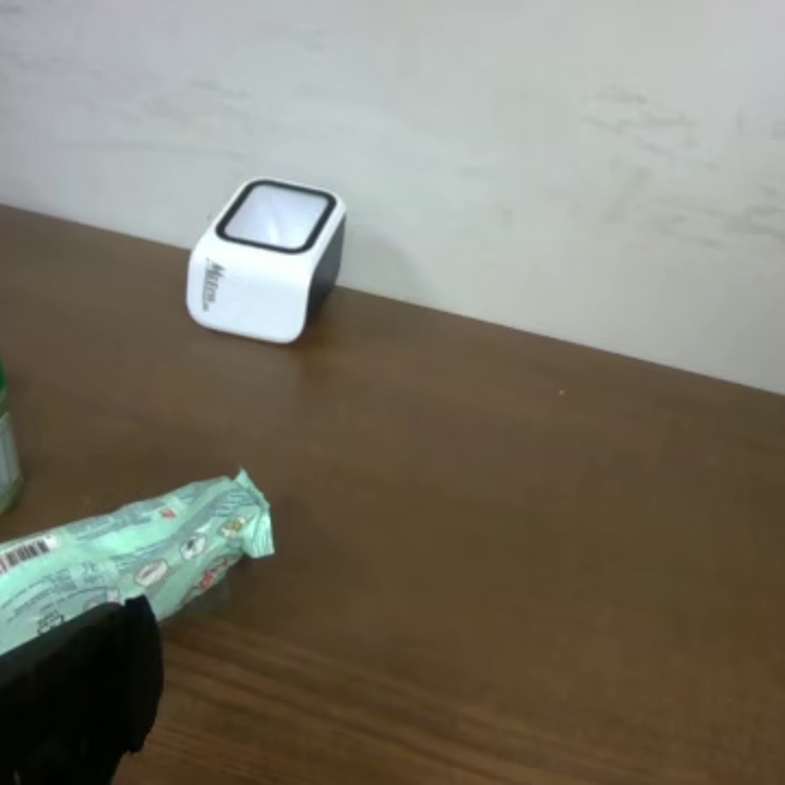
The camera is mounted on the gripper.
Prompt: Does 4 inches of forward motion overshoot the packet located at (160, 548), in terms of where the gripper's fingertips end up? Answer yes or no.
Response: no

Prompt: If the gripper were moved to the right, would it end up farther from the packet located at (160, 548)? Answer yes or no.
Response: yes

